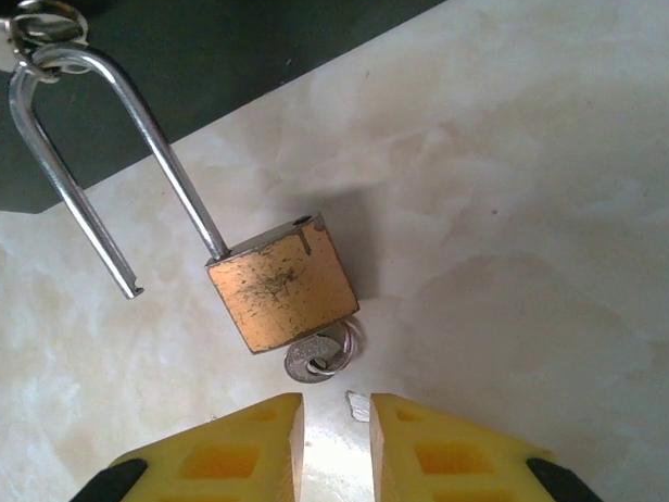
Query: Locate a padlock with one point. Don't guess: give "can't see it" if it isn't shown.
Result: x=282, y=292
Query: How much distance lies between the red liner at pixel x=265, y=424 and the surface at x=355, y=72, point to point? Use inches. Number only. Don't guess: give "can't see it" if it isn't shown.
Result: can't see it
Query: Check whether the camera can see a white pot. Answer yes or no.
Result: No
